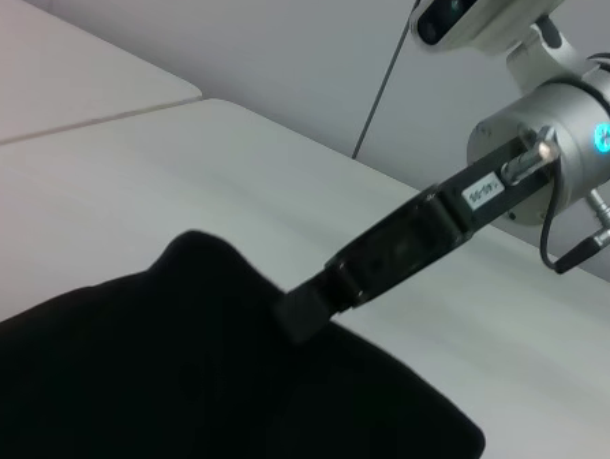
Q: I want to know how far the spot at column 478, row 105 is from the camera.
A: 33.0 inches
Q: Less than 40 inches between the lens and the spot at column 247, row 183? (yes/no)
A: yes
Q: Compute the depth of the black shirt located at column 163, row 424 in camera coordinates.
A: 13.5 inches
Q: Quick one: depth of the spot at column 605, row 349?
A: 25.8 inches
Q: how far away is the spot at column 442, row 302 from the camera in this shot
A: 24.4 inches
